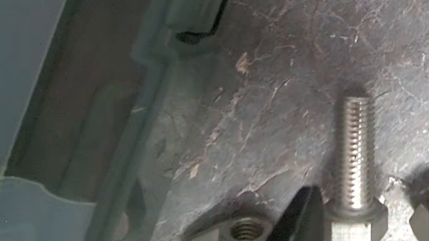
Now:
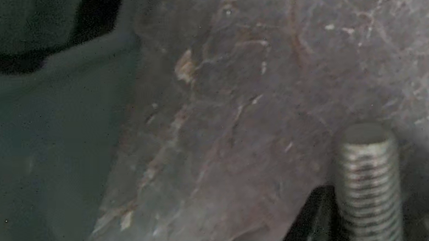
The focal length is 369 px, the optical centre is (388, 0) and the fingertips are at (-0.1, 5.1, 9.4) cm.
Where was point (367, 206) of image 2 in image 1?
[355, 134]
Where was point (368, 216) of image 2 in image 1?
[356, 143]
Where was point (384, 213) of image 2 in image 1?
[365, 142]
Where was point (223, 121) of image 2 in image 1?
[264, 98]
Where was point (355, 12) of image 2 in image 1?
[348, 26]
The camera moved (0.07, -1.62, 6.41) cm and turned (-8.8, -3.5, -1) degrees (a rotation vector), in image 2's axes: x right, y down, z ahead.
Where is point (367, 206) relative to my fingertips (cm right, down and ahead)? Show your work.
Same point in image 1: (355, 134)
Lens distortion: small
Corrected for the turn = (355, 134) rotated by (8.8, 3.5, 1) degrees = (377, 72)
Shift in y = 72 - 206 = -134 px
Pixels from centre = 72 - 0 = 72 px
Depth = (focal length × move down - pixels from centre × move ahead) / shift = (369 × (-1.62) - 72 × 6.41) / (-134) = (-597.78 - 461.52) / (-134) = -1059.3 / (-134) = 7.9 cm
Right of the camera ≈ -0.5 cm
Down from the camera ≈ 4.1 cm
Offset = (right, down, depth) - fingertips = (-0.5, 4.1, 7.9) - (-0.1, 5.1, 9.4) = (-0.4, -1.0, -1.5) cm
Between the fingers? maybe
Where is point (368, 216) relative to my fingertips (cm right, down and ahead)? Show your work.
Same point in image 1: (356, 143)
Lens distortion: small
Corrected for the turn = (356, 143) rotated by (8.8, 3.5, 1) degrees = (378, 80)
Shift in y = 80 - 216 = -136 px
Pixels from centre = 80 - 0 = 80 px
Depth = (focal length × move down - pixels from centre × move ahead) / shift = (369 × (-1.62) - 80 × 6.41) / (-136) = (-597.78 - 512.8) / (-136) = -1110.58 / (-136) = 8.2 cm
Right of the camera ≈ -0.4 cm
Down from the camera ≈ 4.5 cm
Offset = (right, down, depth) - fingertips = (-0.4, 4.5, 8.2) - (-0.1, 5.1, 9.4) = (-0.3, -0.6, -1.2) cm
Between the fingers? maybe
